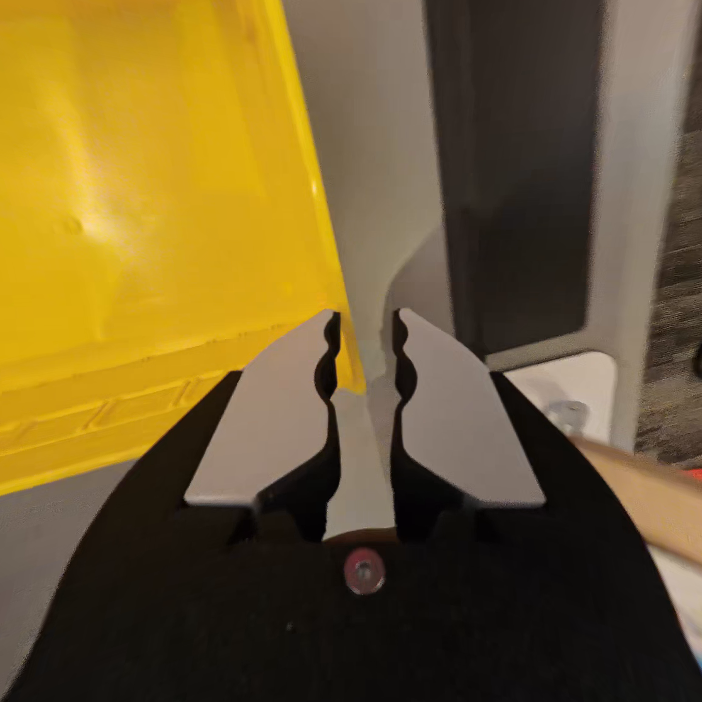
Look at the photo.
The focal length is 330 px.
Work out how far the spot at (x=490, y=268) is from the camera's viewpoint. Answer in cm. Approx. 25.1 cm.
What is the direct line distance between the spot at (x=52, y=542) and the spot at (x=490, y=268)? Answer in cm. Approx. 41.9 cm.
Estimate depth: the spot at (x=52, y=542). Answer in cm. Approx. 29.6 cm.
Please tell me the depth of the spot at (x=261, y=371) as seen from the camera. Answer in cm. Approx. 9.5 cm.
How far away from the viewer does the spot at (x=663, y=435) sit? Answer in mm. Approx. 1289 mm.
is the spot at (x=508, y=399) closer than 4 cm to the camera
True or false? False.
